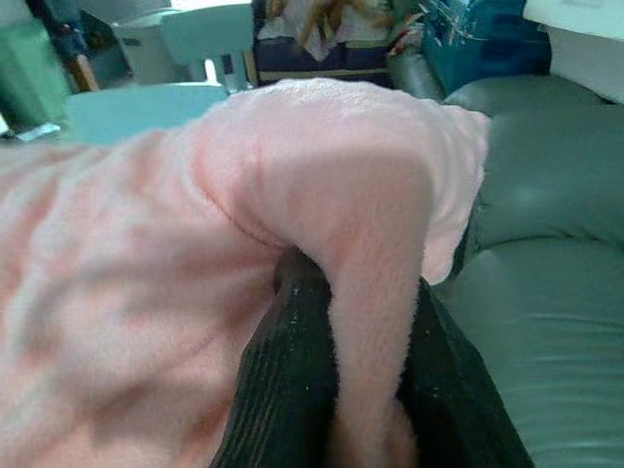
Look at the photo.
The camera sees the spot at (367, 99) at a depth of 9.1 cm.
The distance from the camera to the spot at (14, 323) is 9.9 cm.
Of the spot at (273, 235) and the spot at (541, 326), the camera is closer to the spot at (273, 235).
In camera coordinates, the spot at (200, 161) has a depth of 10.7 cm.
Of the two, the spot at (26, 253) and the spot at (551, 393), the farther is the spot at (551, 393).
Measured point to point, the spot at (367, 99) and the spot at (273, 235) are 3.8 cm apart.
